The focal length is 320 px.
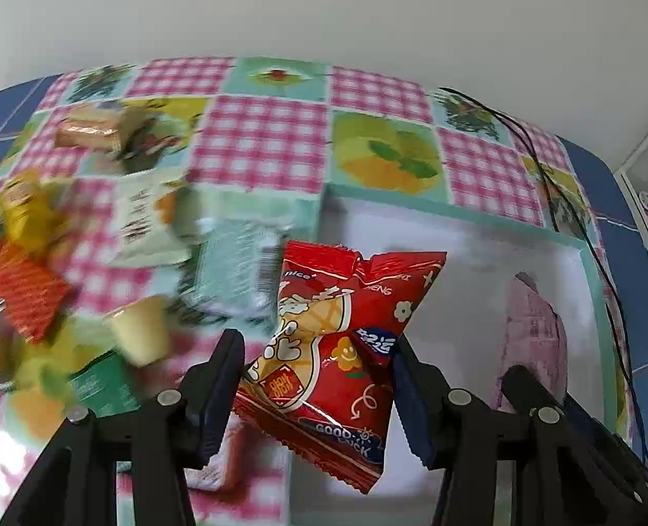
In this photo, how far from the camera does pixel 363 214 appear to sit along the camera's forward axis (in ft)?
0.826

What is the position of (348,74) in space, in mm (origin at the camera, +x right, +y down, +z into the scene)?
(32, -230, 342)

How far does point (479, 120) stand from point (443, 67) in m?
0.086

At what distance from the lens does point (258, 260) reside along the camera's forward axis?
19.9cm

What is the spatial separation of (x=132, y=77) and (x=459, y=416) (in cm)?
45.0

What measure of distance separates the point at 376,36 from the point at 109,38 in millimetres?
367

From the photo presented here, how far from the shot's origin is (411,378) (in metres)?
0.085

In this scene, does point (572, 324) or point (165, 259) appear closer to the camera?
point (165, 259)

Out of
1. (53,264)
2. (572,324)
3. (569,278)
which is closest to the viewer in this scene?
(53,264)

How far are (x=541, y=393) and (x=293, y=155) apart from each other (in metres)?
0.257

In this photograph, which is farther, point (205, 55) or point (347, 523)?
point (205, 55)

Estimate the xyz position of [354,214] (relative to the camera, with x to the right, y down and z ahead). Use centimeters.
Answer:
(2.5, -3.8, 25.2)

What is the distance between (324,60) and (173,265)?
31.3cm

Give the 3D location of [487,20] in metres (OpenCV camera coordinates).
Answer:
(0.212, -0.303, 0.276)

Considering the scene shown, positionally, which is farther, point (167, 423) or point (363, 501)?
point (363, 501)

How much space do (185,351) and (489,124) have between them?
1.377ft

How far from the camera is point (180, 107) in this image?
0.283m

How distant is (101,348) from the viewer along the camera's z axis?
178mm

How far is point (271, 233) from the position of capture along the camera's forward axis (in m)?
0.207

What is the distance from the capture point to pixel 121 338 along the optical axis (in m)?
0.162

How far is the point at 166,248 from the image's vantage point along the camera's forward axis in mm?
207

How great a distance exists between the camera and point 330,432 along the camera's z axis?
0.092 m

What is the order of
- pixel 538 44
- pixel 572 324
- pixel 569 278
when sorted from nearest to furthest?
pixel 572 324 → pixel 569 278 → pixel 538 44
